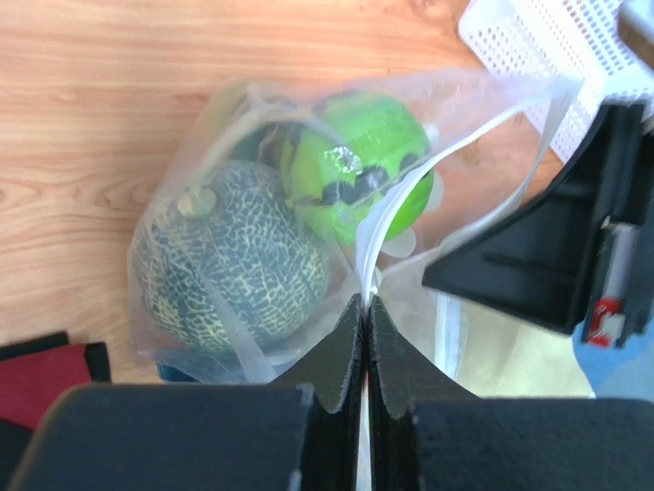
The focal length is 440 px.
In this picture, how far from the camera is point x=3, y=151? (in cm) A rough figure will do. 29 cm
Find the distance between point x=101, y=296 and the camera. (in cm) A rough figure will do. 31 cm
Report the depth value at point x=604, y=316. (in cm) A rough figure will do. 16 cm
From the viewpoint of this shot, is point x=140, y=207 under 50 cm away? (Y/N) Y
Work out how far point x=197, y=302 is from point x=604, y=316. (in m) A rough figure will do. 0.17 m
